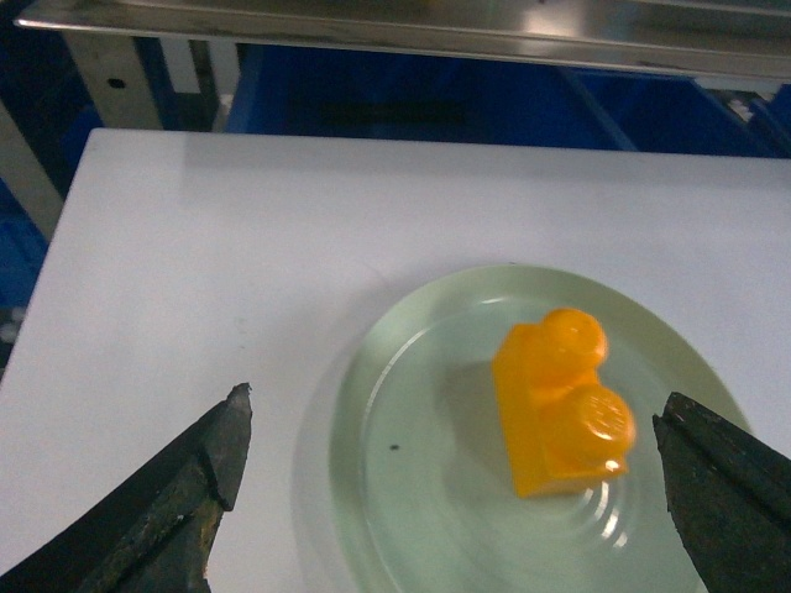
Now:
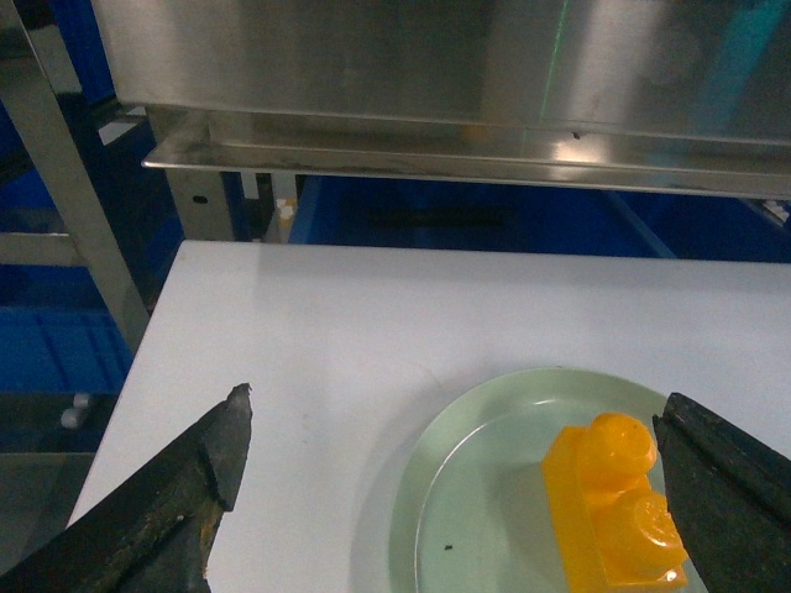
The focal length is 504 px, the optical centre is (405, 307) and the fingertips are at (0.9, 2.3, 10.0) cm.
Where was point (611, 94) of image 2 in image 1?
out of view
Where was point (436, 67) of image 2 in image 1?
out of view
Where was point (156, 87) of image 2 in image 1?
out of view
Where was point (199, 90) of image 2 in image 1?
out of view
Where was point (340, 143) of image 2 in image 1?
[271, 7]
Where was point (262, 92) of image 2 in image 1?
out of view
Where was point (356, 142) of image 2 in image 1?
[291, 6]
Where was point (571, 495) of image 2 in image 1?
[520, 392]
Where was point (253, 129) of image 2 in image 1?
out of view
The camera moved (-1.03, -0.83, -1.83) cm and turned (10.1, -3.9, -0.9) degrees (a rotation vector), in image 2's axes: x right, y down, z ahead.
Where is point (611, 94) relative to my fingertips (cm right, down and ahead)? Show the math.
In image 1: out of view, so can't triangulate
Estimated depth: about 24.5 cm
Right of the camera: about 10.1 cm
Down from the camera: about -10.5 cm
From the fingertips = (right, down, depth) - fingertips = (10.1, -10.5, 24.5) - (0.9, 2.3, 10.0) = (9.2, -12.8, 14.5) cm
Would closing now pinch that exact spot? no
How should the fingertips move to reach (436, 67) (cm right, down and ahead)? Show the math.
In image 1: out of view, so can't triangulate
Estimated depth: about 22.7 cm
Right of the camera = (x - centre x) * depth / focal length = (436 - 405) * 22.7 / 504 = 1.4 cm
Down from the camera = (y - centre y) * depth / focal length = (67 - 307) * 22.7 / 504 = -10.8 cm
From the fingertips = (right, down, depth) - fingertips = (1.4, -10.8, 22.7) - (0.9, 2.3, 10.0) = (0.5, -13.1, 12.7) cm
Would closing now pinch that exact spot? no
